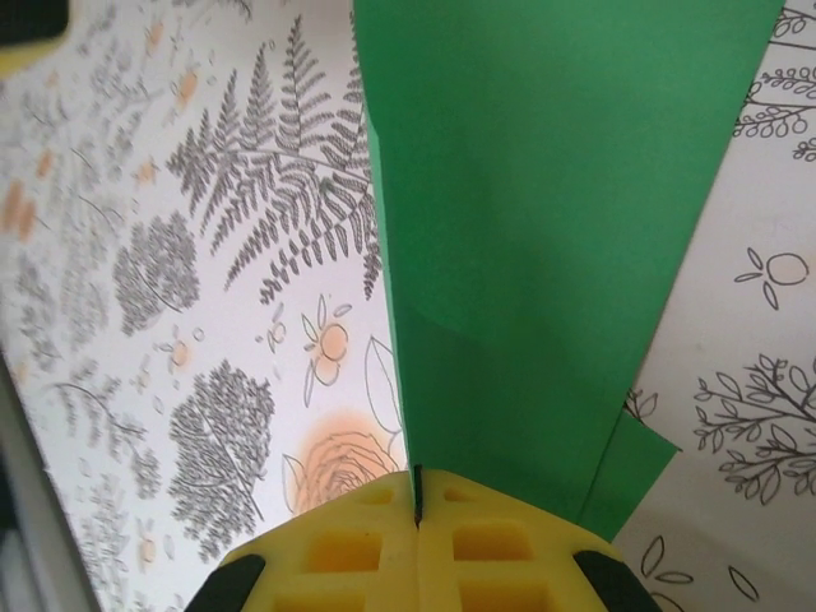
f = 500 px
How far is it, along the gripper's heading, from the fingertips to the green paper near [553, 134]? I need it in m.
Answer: ~0.045 m
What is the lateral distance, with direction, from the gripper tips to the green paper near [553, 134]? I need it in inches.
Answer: right by 1.2 in
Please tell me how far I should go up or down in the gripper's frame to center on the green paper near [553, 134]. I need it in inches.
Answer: up by 2.4 in
